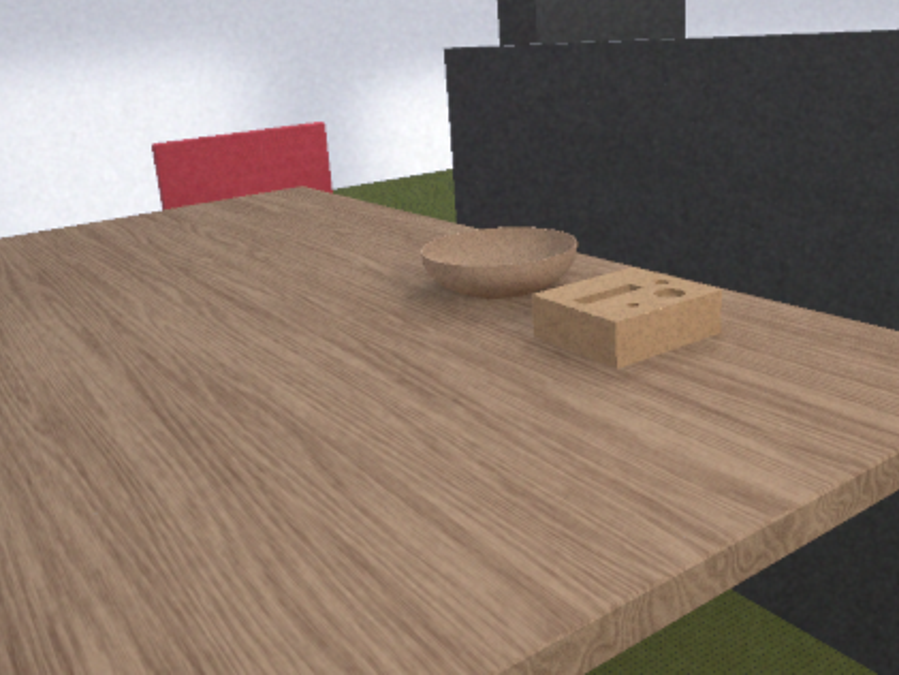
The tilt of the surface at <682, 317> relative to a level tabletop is 90 deg.
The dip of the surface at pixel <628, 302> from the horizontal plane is 3 deg.
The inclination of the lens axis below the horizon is 19 deg.
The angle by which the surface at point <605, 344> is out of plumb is 0 deg.
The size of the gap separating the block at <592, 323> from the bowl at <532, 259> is 0.07 metres.
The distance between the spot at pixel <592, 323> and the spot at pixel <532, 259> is 0.28 metres.
